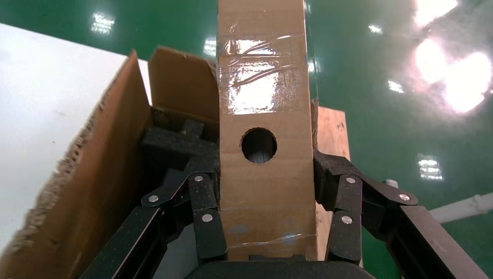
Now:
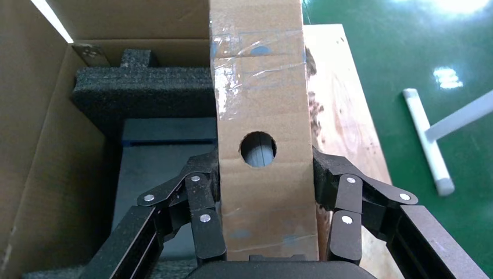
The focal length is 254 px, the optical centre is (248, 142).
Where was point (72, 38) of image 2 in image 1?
[152, 102]
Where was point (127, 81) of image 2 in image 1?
[182, 145]
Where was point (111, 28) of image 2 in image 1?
[182, 106]
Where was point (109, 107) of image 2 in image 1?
[161, 158]
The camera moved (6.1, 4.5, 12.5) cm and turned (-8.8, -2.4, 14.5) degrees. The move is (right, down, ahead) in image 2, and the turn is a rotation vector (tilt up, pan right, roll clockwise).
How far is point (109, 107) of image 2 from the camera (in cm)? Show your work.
In image 1: (161, 158)
Lens distortion: small
Without the rotation = (161, 158) rotated by (8.8, 2.4, -14.5) degrees = (175, 139)
Disparity in x = 175 - 109 = 66 px
Pixels from centre = 175 - 248 = -73 px
Depth = (focal length * move right - pixels from centre * move ahead) / disparity = (254 * 6.1 - (-73) * 12.5) / 66 = (1549.4 - (-912.5)) / 66 = 2461.9 / 66 = 37.3 cm
